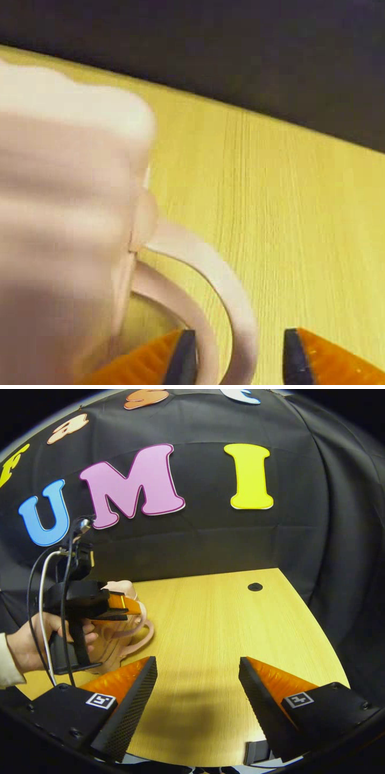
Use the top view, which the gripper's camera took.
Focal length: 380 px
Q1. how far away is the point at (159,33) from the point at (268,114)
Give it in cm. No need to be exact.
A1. Close to 19 cm.

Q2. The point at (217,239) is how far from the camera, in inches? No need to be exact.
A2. Approximately 14 in.

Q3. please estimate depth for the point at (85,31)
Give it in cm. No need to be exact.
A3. 39 cm.

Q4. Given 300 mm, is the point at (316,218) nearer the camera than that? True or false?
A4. False.

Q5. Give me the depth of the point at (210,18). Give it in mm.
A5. About 356 mm.

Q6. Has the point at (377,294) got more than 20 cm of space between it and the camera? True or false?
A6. True.

